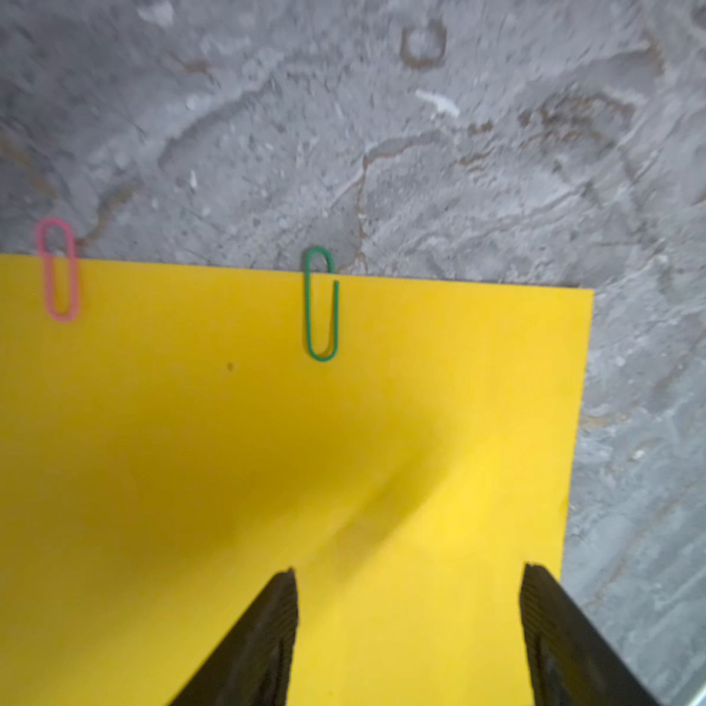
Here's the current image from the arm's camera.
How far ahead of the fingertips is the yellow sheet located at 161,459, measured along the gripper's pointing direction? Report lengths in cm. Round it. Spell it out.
Two centimetres

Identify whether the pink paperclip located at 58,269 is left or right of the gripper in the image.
Left

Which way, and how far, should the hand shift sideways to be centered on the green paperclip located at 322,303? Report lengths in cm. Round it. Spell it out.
Left: two centimetres

